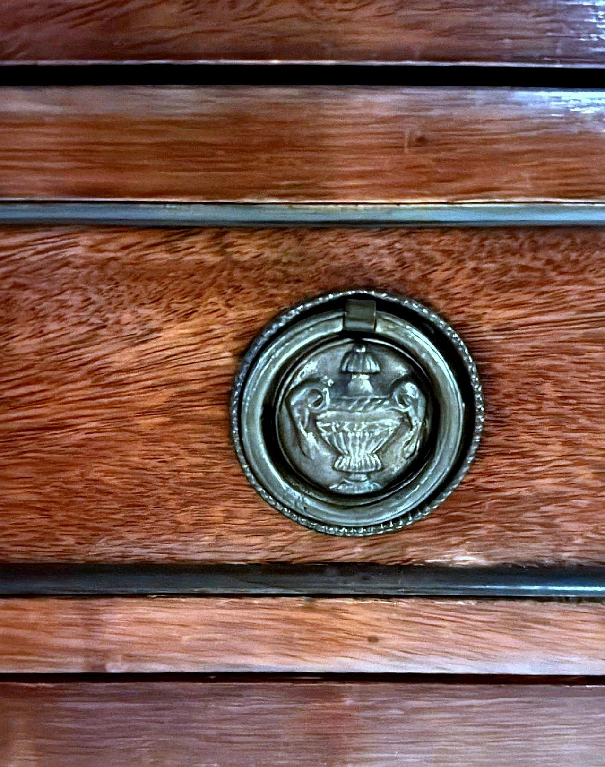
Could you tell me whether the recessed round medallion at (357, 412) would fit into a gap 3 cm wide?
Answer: no
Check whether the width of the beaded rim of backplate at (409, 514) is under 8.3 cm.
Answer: yes
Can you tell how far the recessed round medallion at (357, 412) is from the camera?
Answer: 20.6 cm
